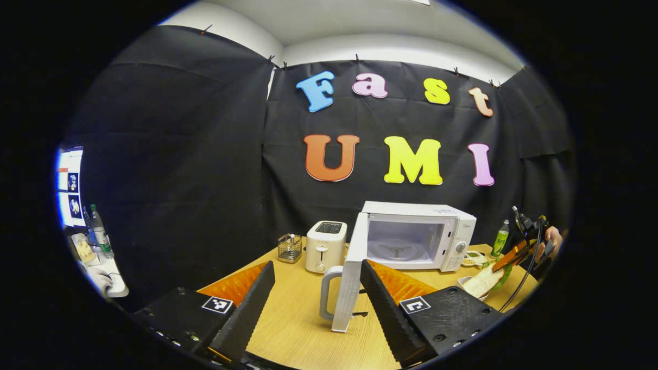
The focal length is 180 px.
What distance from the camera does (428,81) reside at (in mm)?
848

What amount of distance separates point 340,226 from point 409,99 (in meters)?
0.97

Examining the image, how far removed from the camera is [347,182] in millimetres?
961

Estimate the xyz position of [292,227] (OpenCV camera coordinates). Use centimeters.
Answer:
(-22.1, 29.0, 100.8)

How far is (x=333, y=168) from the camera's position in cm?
97.3

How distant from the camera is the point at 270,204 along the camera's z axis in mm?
1000

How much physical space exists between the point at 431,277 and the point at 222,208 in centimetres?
98.9

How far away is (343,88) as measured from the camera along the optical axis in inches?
38.37

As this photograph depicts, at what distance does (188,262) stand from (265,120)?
1.05 m

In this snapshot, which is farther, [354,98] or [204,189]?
[354,98]

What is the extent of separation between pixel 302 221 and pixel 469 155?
113.4cm

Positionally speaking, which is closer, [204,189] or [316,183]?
[204,189]

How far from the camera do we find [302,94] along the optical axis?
3.344 feet

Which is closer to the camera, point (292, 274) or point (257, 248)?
point (292, 274)

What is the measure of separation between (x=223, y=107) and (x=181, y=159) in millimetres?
395

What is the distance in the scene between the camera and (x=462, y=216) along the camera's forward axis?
0.45 meters

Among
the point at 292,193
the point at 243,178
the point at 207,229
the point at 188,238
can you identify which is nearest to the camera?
the point at 188,238

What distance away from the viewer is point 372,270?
122mm

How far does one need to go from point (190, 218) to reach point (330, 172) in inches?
31.17

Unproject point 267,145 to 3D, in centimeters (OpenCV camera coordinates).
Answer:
(-37.6, -27.7, 99.6)

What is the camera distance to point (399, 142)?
92.0 cm

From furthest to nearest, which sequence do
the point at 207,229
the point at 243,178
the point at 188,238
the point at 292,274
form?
1. the point at 243,178
2. the point at 207,229
3. the point at 188,238
4. the point at 292,274

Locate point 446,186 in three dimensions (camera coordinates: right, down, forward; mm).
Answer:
(685, 4, 846)
